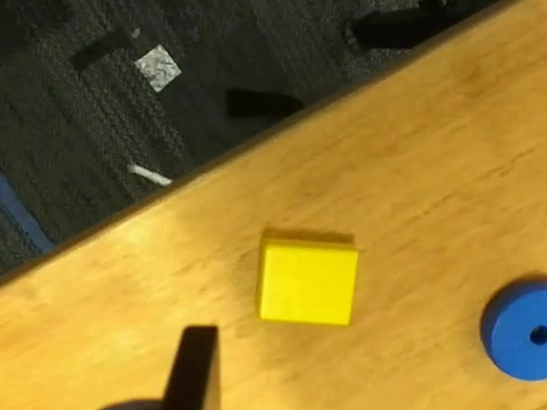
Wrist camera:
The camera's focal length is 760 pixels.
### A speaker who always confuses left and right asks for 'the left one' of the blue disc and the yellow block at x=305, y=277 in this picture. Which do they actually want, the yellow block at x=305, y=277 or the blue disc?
the blue disc

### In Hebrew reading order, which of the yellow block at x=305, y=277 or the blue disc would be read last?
the yellow block

